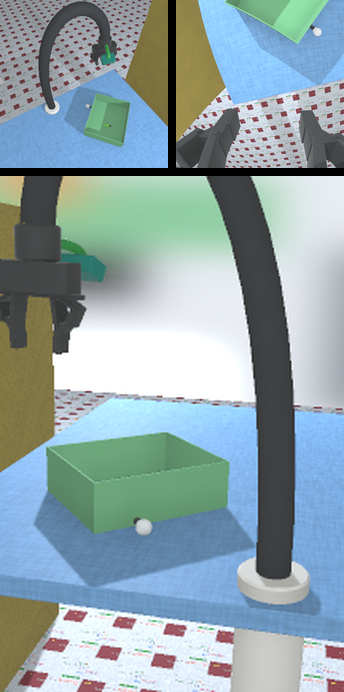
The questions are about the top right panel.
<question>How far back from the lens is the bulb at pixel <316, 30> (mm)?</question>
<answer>291 mm</answer>
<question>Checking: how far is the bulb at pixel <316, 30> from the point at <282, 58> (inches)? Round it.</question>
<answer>5 in</answer>
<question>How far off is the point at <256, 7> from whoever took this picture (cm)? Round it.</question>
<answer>31 cm</answer>
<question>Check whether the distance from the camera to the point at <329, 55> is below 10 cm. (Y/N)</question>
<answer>N</answer>
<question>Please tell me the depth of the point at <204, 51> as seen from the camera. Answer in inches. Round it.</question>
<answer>25 in</answer>
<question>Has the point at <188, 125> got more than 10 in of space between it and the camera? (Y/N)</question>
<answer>Y</answer>
